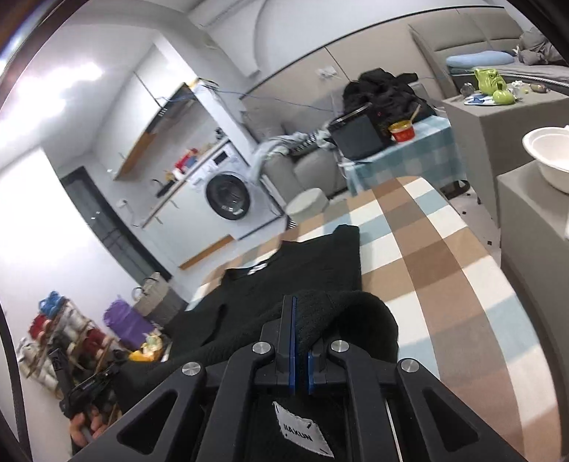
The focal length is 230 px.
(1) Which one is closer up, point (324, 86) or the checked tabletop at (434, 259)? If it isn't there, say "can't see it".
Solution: The checked tabletop at (434, 259).
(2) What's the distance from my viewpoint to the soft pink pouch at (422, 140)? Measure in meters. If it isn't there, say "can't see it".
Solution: can't see it
